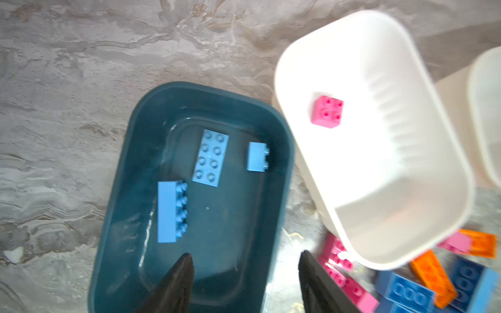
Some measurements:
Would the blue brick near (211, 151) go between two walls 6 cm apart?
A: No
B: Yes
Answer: B
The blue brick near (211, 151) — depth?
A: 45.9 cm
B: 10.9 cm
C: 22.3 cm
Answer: C
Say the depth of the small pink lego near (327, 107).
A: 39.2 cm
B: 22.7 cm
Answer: B
